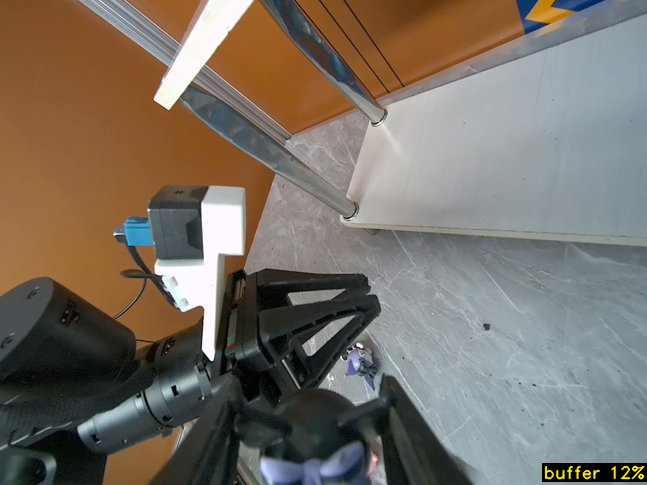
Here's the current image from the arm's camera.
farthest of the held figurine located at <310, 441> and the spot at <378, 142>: The spot at <378, 142>.
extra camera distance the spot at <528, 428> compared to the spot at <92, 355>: 12.0cm.
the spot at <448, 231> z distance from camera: 31.6cm.
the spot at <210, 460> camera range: 6.6cm.
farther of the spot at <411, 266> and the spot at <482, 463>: The spot at <411, 266>.
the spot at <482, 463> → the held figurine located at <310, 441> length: 28.9cm.
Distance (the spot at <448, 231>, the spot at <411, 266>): 9.5cm.
